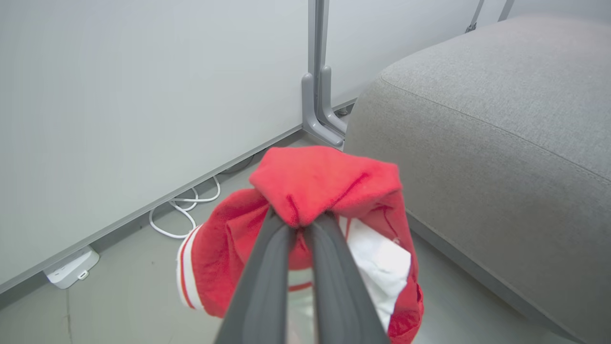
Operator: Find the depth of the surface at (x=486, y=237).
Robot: Around 35cm.
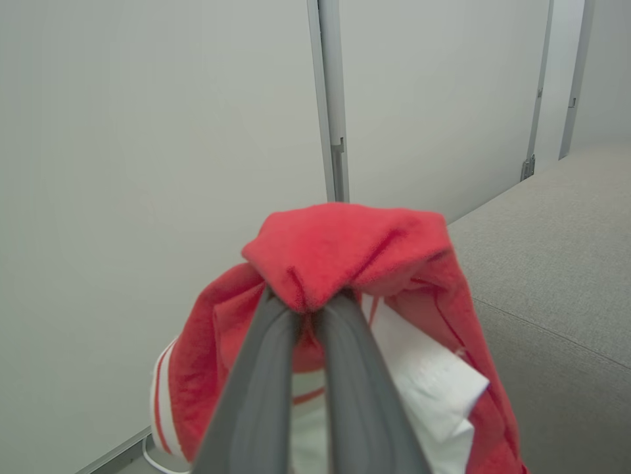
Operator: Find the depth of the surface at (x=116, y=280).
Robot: Around 50cm.
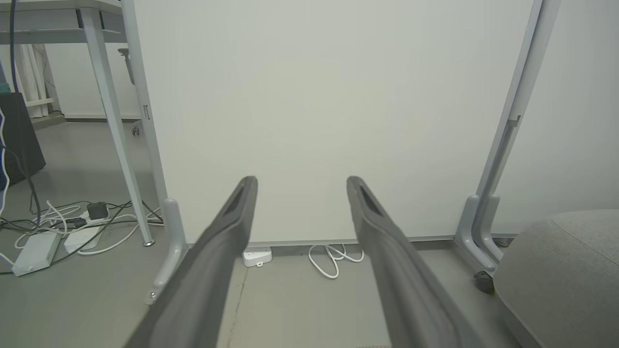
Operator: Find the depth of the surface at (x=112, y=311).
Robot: Around 60cm.
